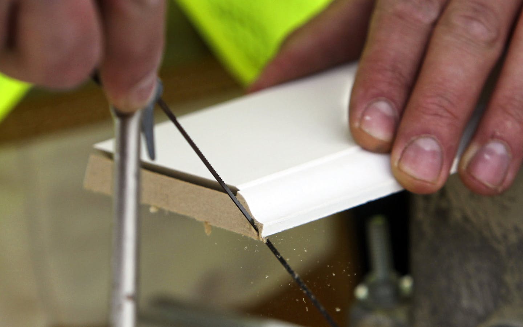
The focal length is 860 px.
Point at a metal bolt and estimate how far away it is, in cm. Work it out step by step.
Pixel: (380, 248)
Opposite edges: (376, 215), (382, 280)
Apparent span = sqrt((382 - 376)^2 + (280 - 215)^2) = 65 px
Real span ≈ 2.6 cm
Depth = focal length * real span / apparent span = 860 * 2.6 / 65 = 34.4 cm
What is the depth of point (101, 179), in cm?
23.4
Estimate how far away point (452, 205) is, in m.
0.274
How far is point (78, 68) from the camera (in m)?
0.165
